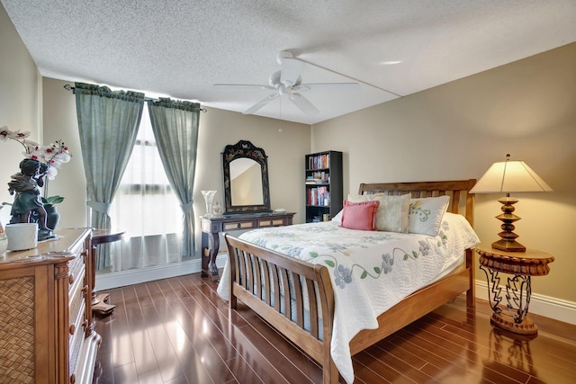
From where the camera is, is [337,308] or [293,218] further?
[293,218]

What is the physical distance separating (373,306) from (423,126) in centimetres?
261

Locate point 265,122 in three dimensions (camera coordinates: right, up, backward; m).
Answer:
(-0.39, 1.22, -4.66)

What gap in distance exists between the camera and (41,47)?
2346mm

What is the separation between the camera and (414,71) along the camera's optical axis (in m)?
2.87

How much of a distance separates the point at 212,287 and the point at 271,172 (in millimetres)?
2170

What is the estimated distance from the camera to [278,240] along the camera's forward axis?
2264mm

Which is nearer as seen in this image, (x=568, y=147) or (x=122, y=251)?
(x=568, y=147)

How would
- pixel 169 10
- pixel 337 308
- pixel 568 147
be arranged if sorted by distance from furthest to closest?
pixel 568 147 > pixel 169 10 > pixel 337 308

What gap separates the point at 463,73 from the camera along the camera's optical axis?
294 centimetres

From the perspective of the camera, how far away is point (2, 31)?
6.01 ft

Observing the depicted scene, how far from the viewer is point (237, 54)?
2.48m

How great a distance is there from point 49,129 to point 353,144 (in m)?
4.08

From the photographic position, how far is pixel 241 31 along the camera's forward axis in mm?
2137

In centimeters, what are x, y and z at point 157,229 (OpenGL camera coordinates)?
(-181, -53, -367)

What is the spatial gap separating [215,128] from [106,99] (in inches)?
56.0

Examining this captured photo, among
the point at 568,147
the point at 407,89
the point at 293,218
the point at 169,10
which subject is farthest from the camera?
the point at 293,218

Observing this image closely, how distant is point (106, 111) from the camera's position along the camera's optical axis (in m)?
3.23

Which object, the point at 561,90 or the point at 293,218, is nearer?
the point at 561,90

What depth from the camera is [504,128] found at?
9.05 feet

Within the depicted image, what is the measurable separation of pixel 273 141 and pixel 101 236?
305cm

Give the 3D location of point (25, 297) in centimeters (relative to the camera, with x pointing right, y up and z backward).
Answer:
(-105, -42, -106)

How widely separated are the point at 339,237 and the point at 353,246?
1.19 ft
